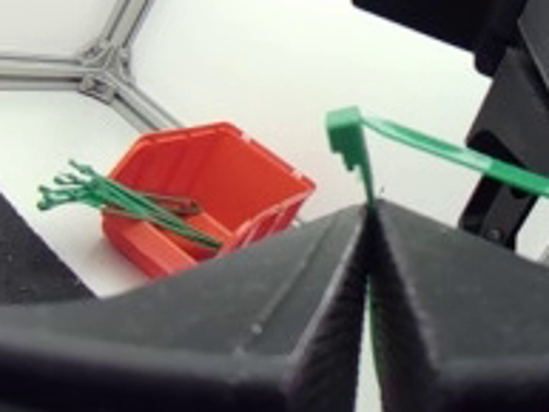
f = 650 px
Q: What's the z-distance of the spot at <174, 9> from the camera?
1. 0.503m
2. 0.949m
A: 2.
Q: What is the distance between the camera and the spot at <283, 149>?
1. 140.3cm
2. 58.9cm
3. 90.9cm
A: 3.
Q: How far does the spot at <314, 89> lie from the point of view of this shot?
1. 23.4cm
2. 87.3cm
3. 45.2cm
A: 2.
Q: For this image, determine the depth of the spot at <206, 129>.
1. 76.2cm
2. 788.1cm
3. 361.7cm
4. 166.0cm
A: 1.
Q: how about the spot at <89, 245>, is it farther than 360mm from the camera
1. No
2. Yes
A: 2.
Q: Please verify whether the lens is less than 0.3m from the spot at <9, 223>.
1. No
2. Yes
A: 1.
